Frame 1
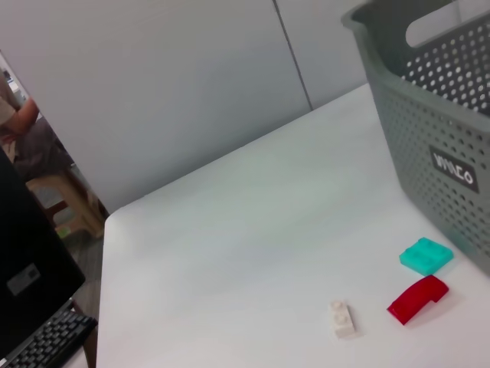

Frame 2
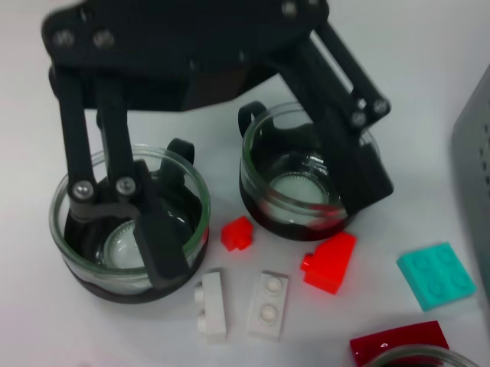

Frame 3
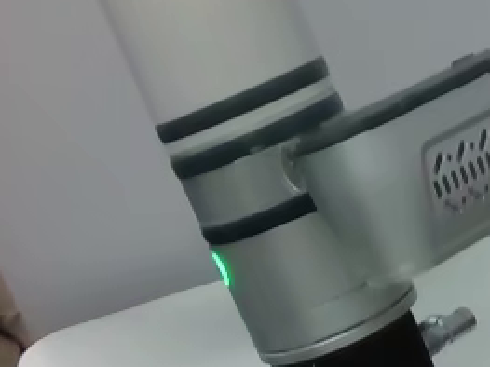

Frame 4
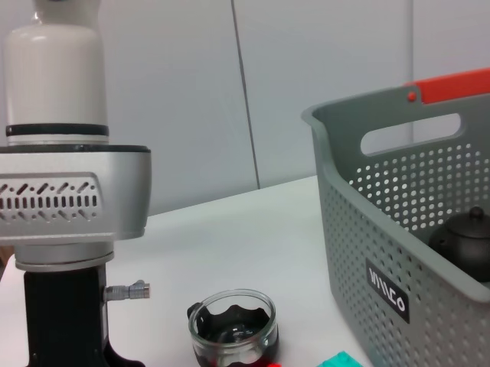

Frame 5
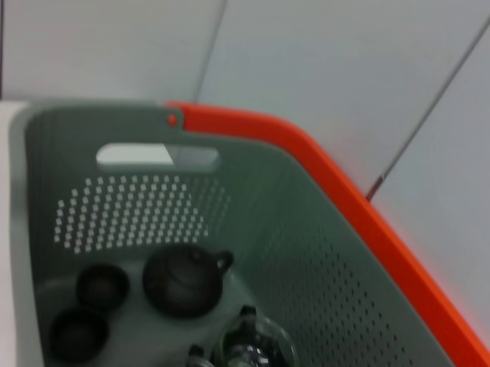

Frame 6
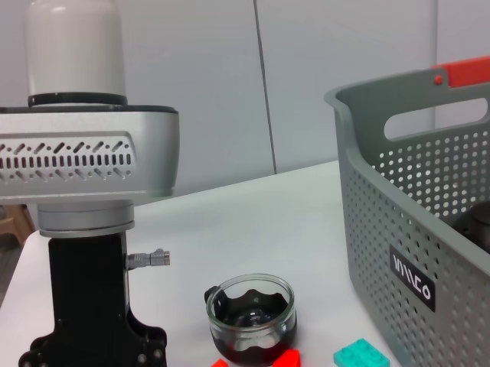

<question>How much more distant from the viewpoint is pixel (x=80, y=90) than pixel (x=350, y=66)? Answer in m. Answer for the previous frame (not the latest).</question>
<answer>The depth of pixel (x=80, y=90) exceeds that of pixel (x=350, y=66) by 0.227 m.</answer>
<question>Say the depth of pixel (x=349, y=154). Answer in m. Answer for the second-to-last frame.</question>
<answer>Relative to the camera, pixel (x=349, y=154) sits at a depth of 0.428 m.</answer>
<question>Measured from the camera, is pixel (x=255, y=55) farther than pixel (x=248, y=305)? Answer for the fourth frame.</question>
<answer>Yes.</answer>
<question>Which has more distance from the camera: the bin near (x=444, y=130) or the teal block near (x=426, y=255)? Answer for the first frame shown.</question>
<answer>Of the teal block near (x=426, y=255) and the bin near (x=444, y=130), the one farther from the camera is the teal block.</answer>
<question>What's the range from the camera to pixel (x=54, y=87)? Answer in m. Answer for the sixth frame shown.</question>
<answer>Pixel (x=54, y=87) sits 0.250 m from the camera.</answer>
